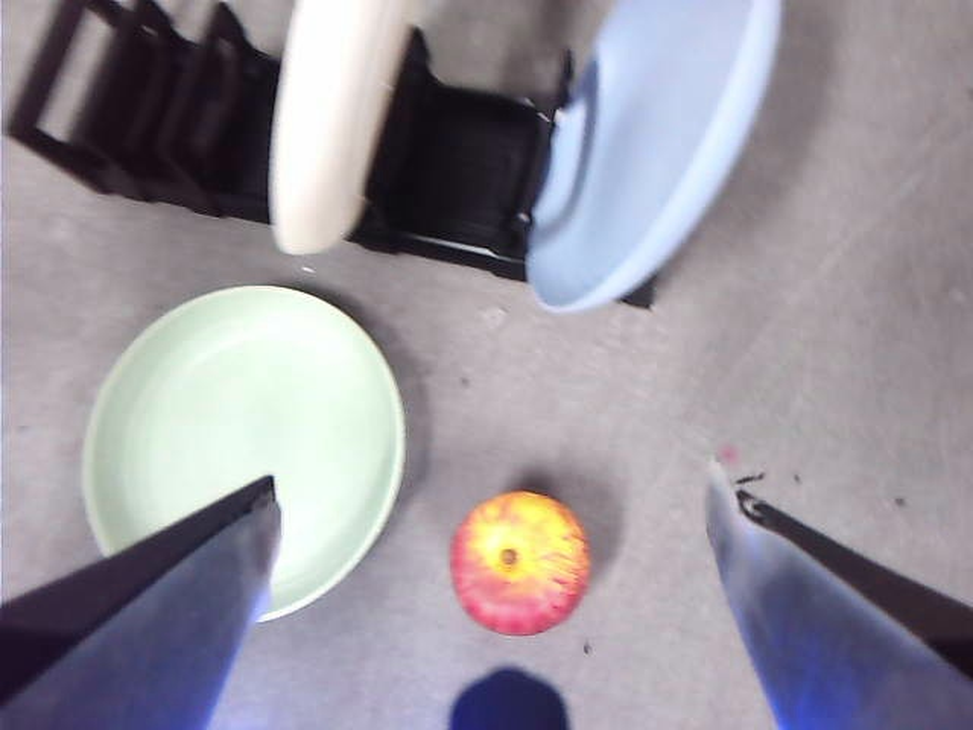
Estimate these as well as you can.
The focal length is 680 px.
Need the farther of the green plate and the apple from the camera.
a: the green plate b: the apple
a

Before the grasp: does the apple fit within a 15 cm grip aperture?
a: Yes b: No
a

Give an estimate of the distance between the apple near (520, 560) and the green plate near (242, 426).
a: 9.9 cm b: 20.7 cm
b

